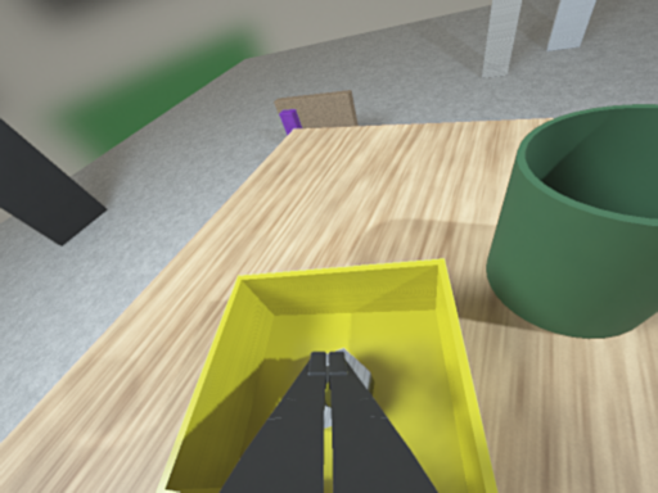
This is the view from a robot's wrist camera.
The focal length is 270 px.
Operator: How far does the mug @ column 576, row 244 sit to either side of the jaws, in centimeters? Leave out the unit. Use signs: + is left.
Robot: -9.1
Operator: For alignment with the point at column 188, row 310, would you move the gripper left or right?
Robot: left
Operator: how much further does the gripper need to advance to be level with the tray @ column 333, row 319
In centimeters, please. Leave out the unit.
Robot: 5.2
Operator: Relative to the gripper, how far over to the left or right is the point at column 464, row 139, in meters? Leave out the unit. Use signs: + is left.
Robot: -0.138
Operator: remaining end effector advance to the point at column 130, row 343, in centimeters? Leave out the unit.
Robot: 8.8
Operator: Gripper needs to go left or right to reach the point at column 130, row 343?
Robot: left
